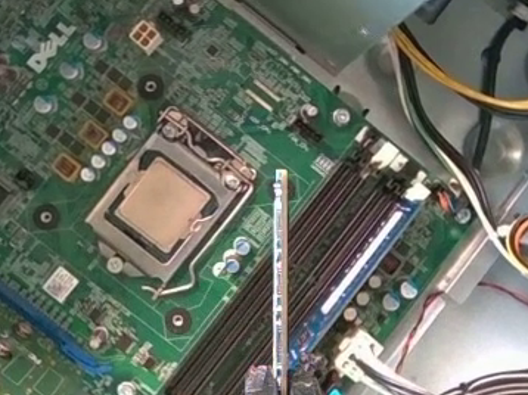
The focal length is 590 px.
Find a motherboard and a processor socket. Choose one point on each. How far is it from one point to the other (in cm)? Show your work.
Motherboard: pixel (39, 248), depth ≈ 26.2 cm
Processor socket: pixel (183, 184), depth ≈ 26.0 cm
Offset in the image plane ≈ 7.1 cm
Depth offset = 26.2 − 26.0 = 0.2 cm
Total distance = √(offset in the image plane² + depth offset²) = √(7.1² + 0.2²) = 7.1 cm
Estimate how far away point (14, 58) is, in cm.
26.2
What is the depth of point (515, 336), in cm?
28.6
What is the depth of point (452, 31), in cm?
28.3
